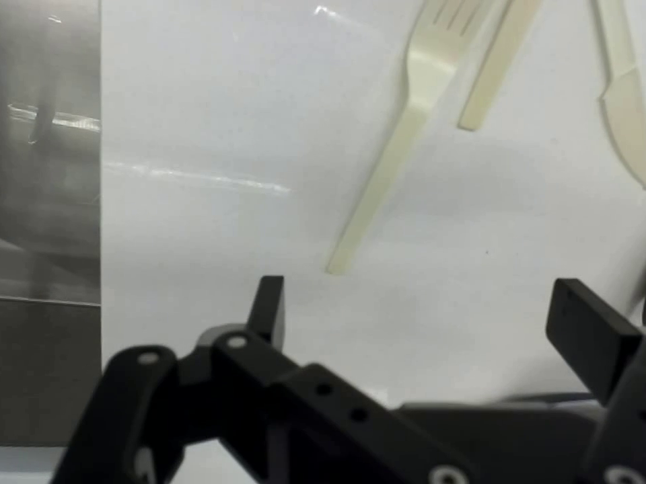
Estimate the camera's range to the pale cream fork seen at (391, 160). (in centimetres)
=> The pale cream fork seen at (391, 160) sits about 22.0 cm away.
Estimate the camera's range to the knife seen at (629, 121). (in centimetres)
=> The knife seen at (629, 121) sits about 22.6 cm away.
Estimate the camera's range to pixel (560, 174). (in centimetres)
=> Pixel (560, 174) sits about 23.5 cm away.
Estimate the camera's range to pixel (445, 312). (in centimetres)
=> Pixel (445, 312) sits about 26.7 cm away.
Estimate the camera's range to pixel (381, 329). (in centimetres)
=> Pixel (381, 329) sits about 26.7 cm away.
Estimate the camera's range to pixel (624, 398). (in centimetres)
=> Pixel (624, 398) sits about 8.9 cm away.
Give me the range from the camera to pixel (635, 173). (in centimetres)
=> 24.0 cm from the camera.
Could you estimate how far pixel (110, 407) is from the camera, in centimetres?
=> Looks like 9.2 cm.
